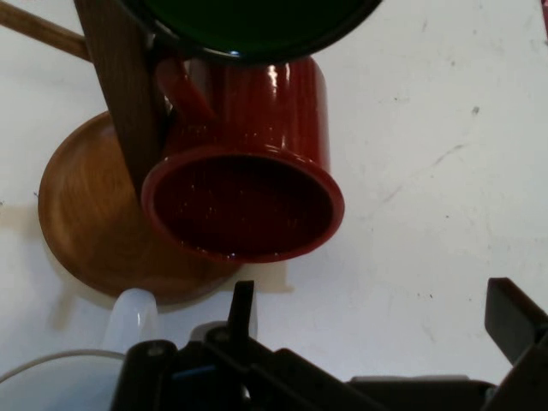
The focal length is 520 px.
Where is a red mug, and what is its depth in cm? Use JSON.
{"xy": [242, 190], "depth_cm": 31.0}
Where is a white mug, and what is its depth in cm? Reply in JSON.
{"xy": [69, 380], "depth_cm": 21.5}
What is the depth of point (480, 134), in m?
0.40
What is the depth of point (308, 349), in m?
0.31
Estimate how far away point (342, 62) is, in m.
0.42
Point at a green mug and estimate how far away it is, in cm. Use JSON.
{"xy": [248, 32], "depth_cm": 16.8}
